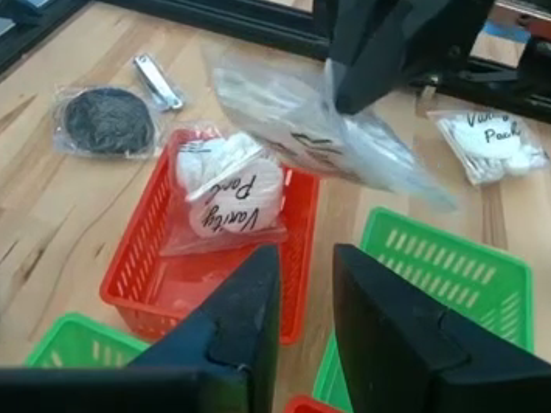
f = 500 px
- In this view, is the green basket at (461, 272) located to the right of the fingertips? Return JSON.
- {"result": true}
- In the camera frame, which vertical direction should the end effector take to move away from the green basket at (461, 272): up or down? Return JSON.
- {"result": "up"}
